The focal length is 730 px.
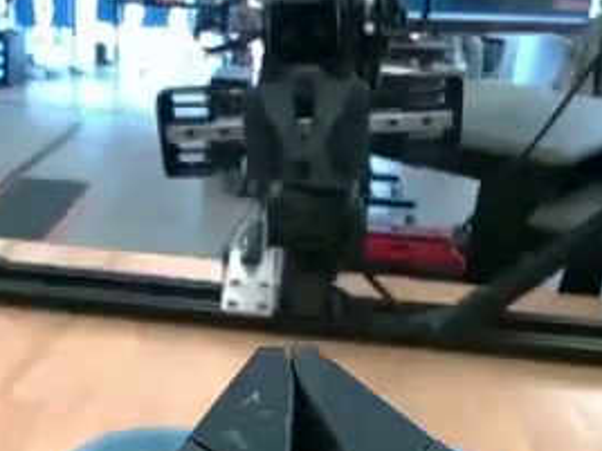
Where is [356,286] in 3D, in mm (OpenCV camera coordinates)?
(58, 68, 809)

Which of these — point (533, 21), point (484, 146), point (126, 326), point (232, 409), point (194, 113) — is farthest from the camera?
point (533, 21)

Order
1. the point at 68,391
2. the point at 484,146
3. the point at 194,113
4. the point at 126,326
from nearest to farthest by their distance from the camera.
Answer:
the point at 194,113 → the point at 68,391 → the point at 126,326 → the point at 484,146

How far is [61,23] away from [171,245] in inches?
102.28

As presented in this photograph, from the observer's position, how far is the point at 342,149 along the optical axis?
0.44 metres

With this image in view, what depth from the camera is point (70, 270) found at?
748 millimetres

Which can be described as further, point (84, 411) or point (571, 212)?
point (571, 212)

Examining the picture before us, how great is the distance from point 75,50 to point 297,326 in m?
4.79

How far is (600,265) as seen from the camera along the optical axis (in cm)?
92.8

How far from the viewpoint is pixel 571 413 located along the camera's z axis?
0.63 metres

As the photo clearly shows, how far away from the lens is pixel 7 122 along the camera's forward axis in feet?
16.45

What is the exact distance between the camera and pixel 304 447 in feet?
0.28

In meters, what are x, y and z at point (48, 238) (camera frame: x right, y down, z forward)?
(-1.095, 0.058, 3.048)

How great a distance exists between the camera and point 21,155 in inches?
169.62

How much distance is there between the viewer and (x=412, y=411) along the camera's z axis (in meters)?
0.61

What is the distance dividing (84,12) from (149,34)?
1.528 feet

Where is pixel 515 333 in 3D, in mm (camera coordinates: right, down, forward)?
(209, 108, 742)

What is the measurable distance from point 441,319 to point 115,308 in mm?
316

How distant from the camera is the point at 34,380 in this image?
0.57m

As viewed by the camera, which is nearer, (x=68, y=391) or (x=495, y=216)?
(x=68, y=391)

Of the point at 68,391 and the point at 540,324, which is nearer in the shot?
the point at 68,391

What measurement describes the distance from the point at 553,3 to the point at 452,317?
34.95 inches

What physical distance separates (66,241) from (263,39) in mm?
2774
